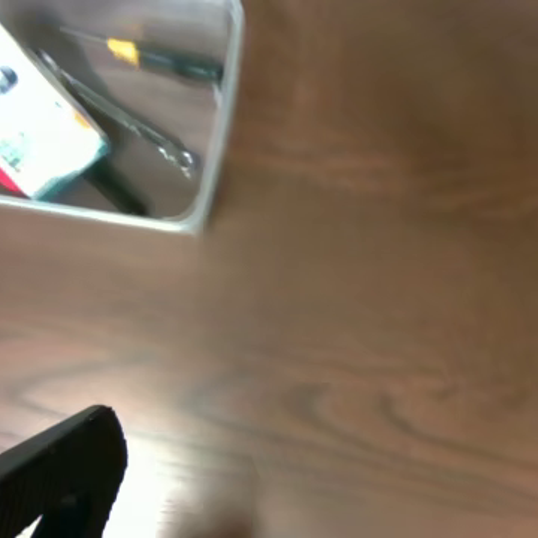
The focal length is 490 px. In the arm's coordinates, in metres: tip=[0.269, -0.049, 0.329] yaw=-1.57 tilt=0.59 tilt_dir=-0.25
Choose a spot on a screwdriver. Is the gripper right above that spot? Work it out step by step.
Screwdriver: at (148, 57)
Spot straight below the gripper: (280, 360)
Gap right in the picture ≈ -0.125 m
Gap up in the picture ≈ 0.267 m
Picture right, in the arm's axes = (cos(yaw), sin(yaw)) = (cos(-1.57), sin(-1.57)) = (0.001, -1.000)
Picture up, in the arm's axes = (-sin(yaw), cos(yaw)) = (1.000, 0.001)
Move = gap right * picture right + gap up * picture up = -0.125 * (0.001, -1.000) + 0.267 * (1.000, 0.001) = (0.267, 0.125) m
Goal = tip + move = (0.269, -0.049) + (0.267, 0.125) = (0.536, 0.076) m
Length of the move = sqrt(0.267^2 + 0.125^2) = 0.295 m
Lined up (within 0.02 m)? 0.295 >= 0.02, so no
